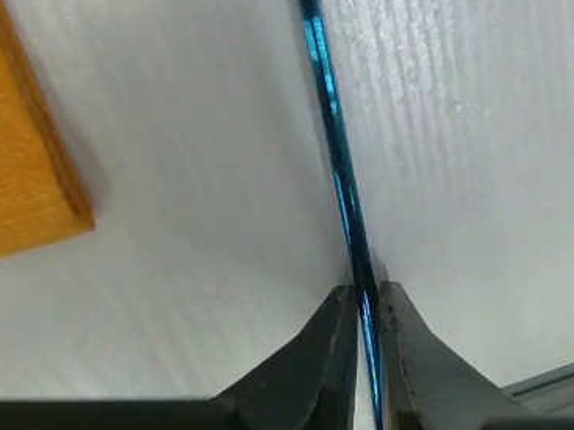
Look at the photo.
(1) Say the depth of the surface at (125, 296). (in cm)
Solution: 13.8
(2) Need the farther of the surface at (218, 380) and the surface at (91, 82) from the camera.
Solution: surface at (218, 380)
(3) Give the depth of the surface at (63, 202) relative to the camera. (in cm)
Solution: 12.1
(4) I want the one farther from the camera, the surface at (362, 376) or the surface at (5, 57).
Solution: surface at (362, 376)
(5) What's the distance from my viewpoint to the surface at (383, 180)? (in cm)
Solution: 13.1
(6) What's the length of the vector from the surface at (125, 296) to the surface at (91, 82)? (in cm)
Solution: 4.8
